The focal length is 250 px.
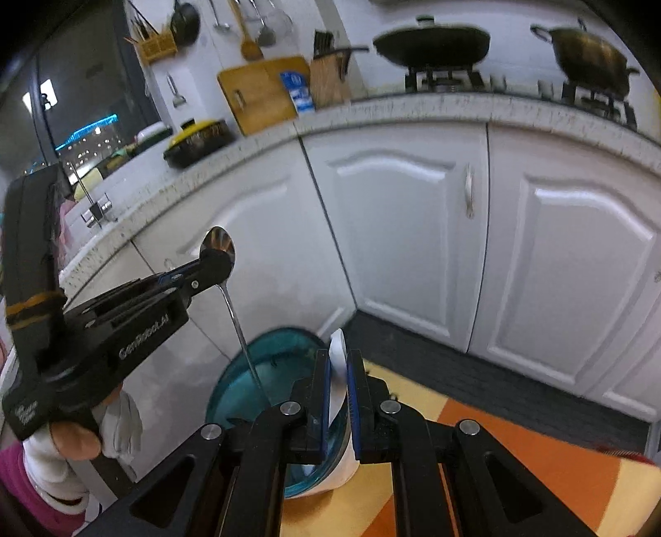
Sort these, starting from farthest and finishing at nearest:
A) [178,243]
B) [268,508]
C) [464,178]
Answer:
[178,243] → [464,178] → [268,508]

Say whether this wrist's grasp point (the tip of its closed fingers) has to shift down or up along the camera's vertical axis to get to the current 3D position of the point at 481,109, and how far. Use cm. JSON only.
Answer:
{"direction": "up", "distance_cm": 31.5}

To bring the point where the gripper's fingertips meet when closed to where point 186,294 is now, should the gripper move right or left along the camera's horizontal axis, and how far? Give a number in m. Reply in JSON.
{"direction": "left", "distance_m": 0.082}

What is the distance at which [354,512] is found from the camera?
178 mm

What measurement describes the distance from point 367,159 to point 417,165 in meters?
0.118

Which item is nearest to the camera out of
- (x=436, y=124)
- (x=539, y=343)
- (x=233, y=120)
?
(x=436, y=124)

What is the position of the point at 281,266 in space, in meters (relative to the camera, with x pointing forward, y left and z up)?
(0.670, 0.136, 0.073)

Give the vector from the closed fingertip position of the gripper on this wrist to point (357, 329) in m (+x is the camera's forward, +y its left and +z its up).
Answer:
(0.850, -0.094, -0.101)

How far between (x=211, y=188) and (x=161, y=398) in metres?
0.502

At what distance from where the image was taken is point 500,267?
45.8cm

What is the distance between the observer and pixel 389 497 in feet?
0.598

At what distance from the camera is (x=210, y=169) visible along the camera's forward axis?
417 mm

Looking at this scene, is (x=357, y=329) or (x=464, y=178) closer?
(x=464, y=178)

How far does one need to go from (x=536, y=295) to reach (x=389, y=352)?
0.543m

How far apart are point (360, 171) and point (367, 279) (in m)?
0.382

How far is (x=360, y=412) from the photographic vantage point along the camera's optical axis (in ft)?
0.254

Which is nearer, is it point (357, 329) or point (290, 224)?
point (290, 224)

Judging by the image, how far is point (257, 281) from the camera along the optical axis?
2.044ft

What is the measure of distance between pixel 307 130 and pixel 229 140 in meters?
0.396

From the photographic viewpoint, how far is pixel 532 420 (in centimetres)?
51.2

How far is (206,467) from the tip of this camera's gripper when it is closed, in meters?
0.087

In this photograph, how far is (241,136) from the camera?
0.721m

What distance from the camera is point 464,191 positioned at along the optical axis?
0.407 m

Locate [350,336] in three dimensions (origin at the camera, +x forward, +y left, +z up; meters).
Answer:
(0.956, -0.068, -0.164)

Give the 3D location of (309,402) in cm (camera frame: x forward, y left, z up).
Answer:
(8.5, 0.8, -3.9)

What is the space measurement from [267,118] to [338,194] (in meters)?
0.437

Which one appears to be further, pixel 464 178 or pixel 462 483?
pixel 464 178
